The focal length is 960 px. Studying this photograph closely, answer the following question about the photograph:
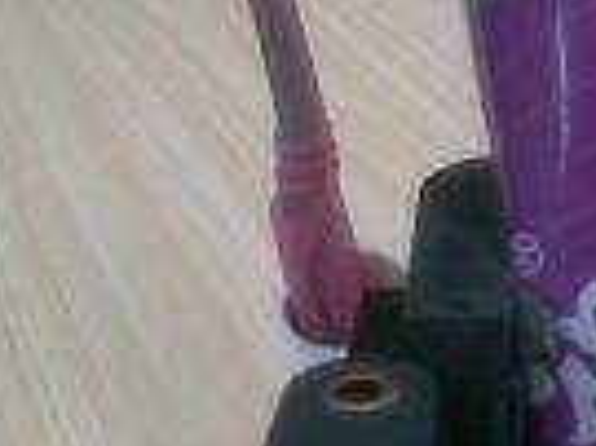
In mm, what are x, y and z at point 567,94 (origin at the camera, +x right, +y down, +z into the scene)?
(22, -10, 75)

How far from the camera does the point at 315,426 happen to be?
6.7 centimetres

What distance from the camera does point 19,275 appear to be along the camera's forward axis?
319mm

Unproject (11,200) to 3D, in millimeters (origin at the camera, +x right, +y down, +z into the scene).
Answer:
(-94, -8, 347)

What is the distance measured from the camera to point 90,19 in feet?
1.39

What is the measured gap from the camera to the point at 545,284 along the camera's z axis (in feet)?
0.26

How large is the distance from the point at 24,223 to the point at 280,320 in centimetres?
10.4

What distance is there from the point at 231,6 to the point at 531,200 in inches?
13.68

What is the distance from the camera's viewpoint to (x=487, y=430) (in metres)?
0.08

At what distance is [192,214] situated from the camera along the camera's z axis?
0.32 metres

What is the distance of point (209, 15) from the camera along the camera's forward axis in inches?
16.09

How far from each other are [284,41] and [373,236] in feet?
0.58

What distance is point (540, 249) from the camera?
0.260 ft

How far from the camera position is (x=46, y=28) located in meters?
0.42

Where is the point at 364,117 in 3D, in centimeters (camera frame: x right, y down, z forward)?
(2.4, -3.8, 34.1)
